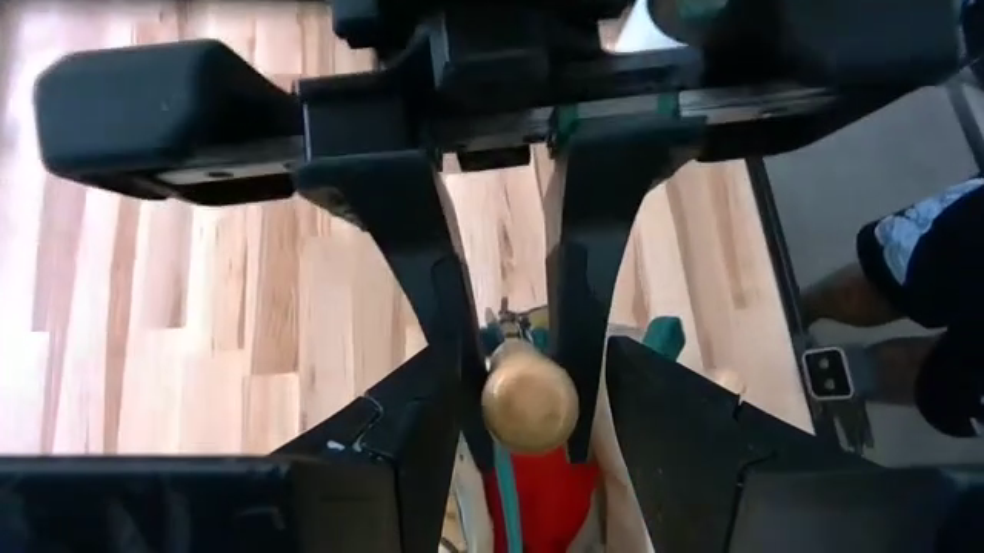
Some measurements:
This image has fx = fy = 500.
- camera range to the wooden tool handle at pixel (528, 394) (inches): 3.4
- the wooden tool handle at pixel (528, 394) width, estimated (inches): 0.7
